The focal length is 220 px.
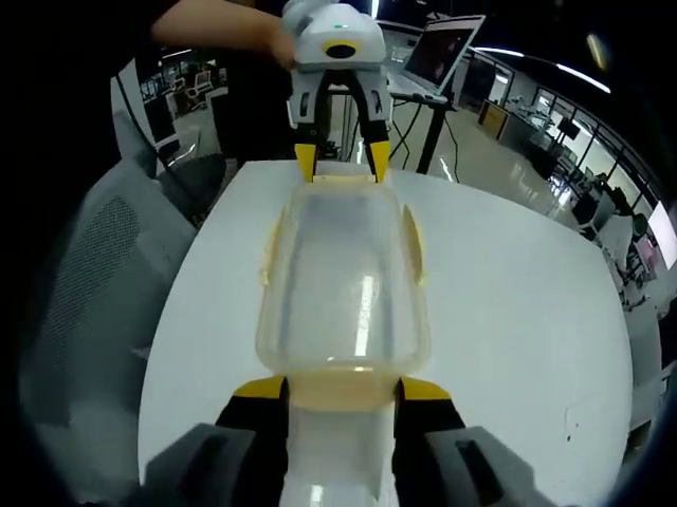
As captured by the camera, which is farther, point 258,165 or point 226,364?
point 258,165

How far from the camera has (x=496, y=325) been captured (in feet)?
0.742

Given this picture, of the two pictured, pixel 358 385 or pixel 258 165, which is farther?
pixel 258 165

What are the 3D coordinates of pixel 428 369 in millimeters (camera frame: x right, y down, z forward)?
(90, 101, 198)

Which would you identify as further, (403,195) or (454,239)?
(403,195)

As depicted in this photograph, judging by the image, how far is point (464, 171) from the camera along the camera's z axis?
2.002 m

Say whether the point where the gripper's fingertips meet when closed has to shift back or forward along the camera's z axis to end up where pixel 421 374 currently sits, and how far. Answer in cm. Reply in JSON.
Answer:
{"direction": "forward", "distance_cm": 6.6}

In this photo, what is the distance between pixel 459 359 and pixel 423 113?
4.244m

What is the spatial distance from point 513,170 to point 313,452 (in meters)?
3.860

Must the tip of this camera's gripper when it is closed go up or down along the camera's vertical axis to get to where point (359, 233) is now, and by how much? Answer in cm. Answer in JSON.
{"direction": "up", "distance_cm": 9.5}

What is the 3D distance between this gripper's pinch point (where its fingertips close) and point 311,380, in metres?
0.034

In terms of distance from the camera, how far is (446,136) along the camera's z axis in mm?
2540

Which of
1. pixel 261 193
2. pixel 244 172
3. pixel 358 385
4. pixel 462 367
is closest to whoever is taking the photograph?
pixel 358 385

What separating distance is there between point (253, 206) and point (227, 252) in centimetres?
8.9

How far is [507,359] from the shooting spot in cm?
20.1

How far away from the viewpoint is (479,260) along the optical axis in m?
0.281

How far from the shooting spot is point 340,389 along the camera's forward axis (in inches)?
4.23

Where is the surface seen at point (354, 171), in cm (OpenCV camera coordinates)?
(2.6, -17.8, 37.1)

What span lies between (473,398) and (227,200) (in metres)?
0.435

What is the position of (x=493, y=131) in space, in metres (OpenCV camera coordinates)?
(3.072, -2.796, 2.999)

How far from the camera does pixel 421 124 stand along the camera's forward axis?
103.76 inches

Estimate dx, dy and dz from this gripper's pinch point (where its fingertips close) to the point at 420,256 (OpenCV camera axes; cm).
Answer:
(4.5, -6.5, 2.0)

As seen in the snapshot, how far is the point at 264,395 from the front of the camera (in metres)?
0.081

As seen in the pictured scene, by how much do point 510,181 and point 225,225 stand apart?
10.602ft

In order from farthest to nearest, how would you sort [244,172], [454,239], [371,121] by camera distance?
[244,172] → [454,239] → [371,121]

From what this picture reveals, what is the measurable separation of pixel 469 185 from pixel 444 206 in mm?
2022

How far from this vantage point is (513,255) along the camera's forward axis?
0.296 meters
